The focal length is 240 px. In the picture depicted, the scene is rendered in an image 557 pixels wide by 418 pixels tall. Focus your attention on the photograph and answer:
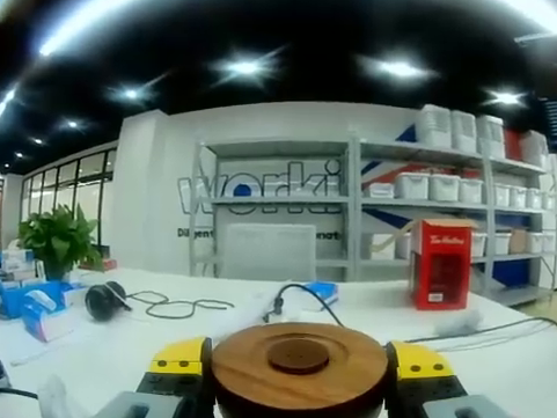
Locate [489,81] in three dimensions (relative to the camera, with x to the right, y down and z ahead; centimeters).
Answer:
(248.8, -166.8, 185.0)

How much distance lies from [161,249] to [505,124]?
16.209 ft

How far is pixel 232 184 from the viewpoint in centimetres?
281.6

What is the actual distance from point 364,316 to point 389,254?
1.581 meters

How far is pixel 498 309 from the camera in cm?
43.5

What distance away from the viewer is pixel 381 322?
1.699ft

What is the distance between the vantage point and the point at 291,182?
2725 millimetres

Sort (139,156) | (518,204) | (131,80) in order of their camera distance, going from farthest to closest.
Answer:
(139,156) → (131,80) → (518,204)

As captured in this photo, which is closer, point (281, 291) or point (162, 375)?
point (162, 375)

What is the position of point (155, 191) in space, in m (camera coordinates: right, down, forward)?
(-1.590, -0.244, 2.880)

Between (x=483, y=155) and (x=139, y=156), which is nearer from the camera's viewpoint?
(x=483, y=155)

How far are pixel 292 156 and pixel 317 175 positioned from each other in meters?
0.351

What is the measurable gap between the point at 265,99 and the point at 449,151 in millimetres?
2230

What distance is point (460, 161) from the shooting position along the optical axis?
2116mm

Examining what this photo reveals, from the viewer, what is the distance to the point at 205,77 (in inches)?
98.17

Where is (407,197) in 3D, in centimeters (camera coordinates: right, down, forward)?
(113.6, -11.8, 196.7)

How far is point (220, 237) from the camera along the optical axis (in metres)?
2.732

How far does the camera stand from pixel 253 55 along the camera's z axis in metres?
2.179

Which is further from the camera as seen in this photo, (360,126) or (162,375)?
(360,126)

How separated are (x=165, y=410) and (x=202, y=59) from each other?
2835 millimetres

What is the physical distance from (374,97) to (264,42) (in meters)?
1.517

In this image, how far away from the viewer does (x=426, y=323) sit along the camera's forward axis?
0.465 metres

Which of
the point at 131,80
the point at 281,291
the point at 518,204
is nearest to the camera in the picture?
the point at 281,291
